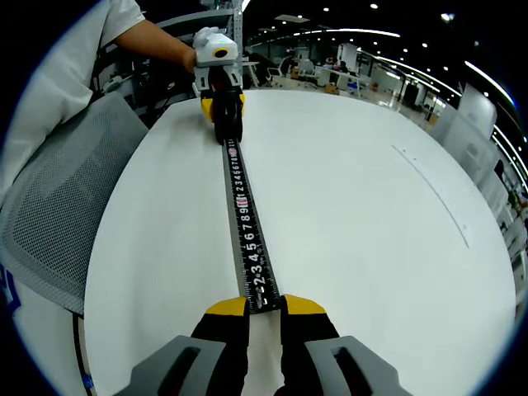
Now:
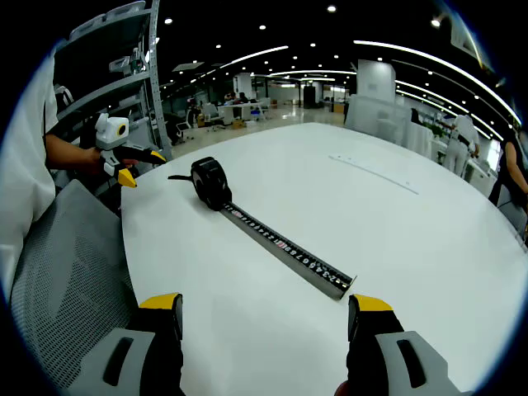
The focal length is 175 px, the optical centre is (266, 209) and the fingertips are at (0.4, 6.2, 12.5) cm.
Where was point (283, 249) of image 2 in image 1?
[238, 208]
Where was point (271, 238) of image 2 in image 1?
[239, 189]
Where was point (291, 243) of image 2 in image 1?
[253, 206]
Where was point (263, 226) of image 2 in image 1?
[244, 174]
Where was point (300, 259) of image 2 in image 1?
[245, 231]
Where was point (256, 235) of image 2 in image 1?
[230, 181]
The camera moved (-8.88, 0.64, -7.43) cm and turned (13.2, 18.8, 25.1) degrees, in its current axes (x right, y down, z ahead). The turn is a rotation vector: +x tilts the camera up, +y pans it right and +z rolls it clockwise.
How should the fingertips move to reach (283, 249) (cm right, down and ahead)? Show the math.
Same point in image 1: (238, 208)
Lens distortion: small
With the camera's turn undone = (238, 208) rotated by (-13.2, -18.8, -25.1) degrees = (185, 278)
Parallax in x = 185 - 283 = -98 px
Pixels from centre = 185 - 266 = -81 px
Depth = (focal length · move right - pixels from centre · move ahead) / parallax = (175 · (-8.88) - (-81) · (-7.43)) / (-98) = (-1554 - 601.83) / (-98) = -2155.83 / (-98) = 22.0 cm
Right of the camera ≈ 2.2 cm
Down from the camera ≈ 5.2 cm
Offset = (right, down, depth) - fingertips = (2.2, 5.2, 22.0) - (0.4, 6.2, 12.5) = (1.8, -1.0, 9.5) cm
Between the fingers? no
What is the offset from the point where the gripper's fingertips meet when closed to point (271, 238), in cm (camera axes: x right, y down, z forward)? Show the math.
Same point in image 1: (239, 189)
Lens distortion: small
With the camera's turn undone = (239, 189) rotated by (-13.2, -18.8, -25.1) degrees = (178, 257)
Parallax in x = 178 - 271 = -93 px
Pixels from centre = 178 - 266 = -88 px
Depth = (focal length · move right - pixels from centre · move ahead) / parallax = (175 · (-8.88) - (-88) · (-7.43)) / (-93) = (-1554 - 653.84) / (-93) = -2207.84 / (-93) = 23.7 cm
Right of the camera = (x - centre x) · depth / focal length = (271 - 266) · 23.7 / 175 = 0.7 cm
Down from the camera = (y - centre y) · depth / focal length = (238 - 209) · 23.7 / 175 = 3.9 cm
Offset = (right, down, depth) - fingertips = (0.7, 3.9, 23.7) - (0.4, 6.2, 12.5) = (0.3, -2.3, 11.2) cm
Between the fingers? no
